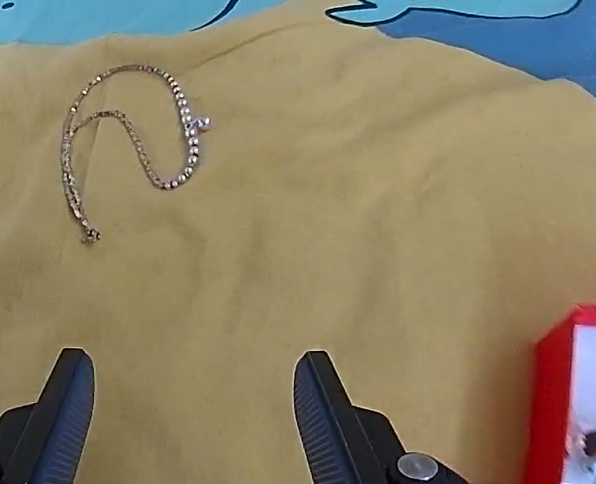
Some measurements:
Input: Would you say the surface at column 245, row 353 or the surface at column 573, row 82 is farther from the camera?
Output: surface at column 573, row 82
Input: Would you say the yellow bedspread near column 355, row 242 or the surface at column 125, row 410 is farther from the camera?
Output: yellow bedspread near column 355, row 242
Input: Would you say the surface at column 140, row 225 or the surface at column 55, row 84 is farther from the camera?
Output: surface at column 55, row 84
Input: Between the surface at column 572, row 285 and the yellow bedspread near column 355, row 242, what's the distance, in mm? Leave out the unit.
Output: 102
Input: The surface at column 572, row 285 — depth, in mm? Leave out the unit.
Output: 217
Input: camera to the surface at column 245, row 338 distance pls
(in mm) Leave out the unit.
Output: 214
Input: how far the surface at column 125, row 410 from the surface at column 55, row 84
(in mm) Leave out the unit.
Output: 194
